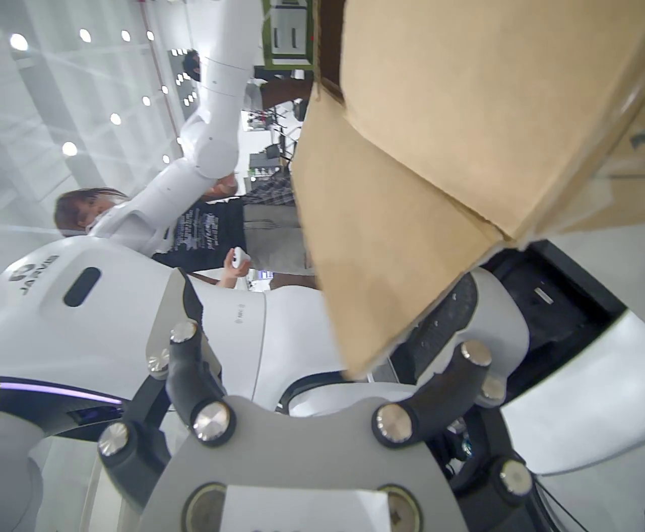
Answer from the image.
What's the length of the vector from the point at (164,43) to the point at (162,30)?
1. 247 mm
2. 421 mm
1.
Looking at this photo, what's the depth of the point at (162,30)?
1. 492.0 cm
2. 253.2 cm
1.
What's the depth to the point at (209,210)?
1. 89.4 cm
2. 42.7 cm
1.
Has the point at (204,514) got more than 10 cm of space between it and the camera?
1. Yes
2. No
2.
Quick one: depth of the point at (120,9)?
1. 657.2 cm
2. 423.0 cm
2.
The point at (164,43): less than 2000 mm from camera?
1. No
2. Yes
1.
